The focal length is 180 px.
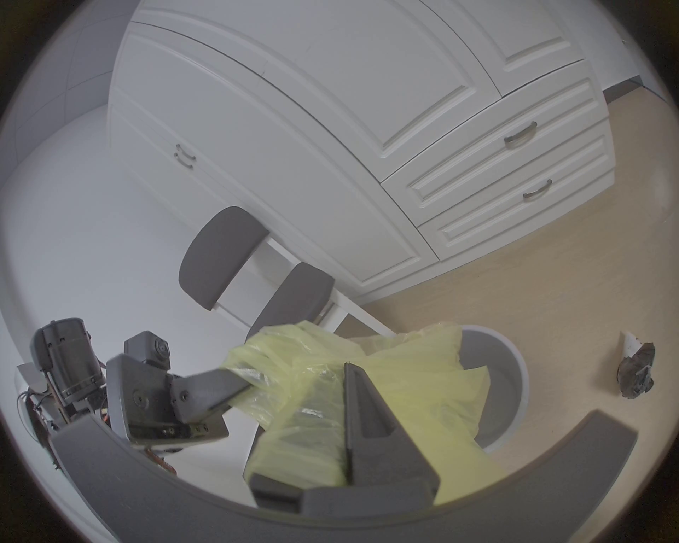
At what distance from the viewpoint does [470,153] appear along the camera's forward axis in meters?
0.348

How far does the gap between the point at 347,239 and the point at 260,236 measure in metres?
0.316

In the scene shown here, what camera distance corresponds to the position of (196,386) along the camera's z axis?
2.95 inches

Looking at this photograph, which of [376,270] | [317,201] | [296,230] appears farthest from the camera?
[376,270]

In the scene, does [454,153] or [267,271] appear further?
[267,271]

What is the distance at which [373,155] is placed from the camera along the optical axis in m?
0.425

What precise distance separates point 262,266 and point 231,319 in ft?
1.047

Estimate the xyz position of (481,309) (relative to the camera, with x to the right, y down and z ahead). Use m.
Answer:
(0.444, 0.116, 0.478)

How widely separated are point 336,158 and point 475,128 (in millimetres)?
367

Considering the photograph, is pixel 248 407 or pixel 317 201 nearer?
pixel 248 407

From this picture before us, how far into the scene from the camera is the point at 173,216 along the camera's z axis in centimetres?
74.7

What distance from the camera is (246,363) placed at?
96 millimetres

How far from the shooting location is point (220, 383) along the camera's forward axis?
0.275ft

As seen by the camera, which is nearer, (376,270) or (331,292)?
(331,292)

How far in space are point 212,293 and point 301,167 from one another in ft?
1.766

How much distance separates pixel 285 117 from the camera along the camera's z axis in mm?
385

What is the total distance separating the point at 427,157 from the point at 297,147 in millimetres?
348

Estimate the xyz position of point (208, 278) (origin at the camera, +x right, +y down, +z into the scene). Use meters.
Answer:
(-0.477, 0.023, 0.582)

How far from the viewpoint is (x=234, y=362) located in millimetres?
96

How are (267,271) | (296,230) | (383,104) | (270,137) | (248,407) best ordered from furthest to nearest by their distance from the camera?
1. (267,271)
2. (296,230)
3. (270,137)
4. (383,104)
5. (248,407)

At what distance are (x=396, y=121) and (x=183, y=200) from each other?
914mm

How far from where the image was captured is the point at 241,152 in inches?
18.61

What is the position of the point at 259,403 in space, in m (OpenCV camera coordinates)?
(-0.046, 0.076, 0.086)
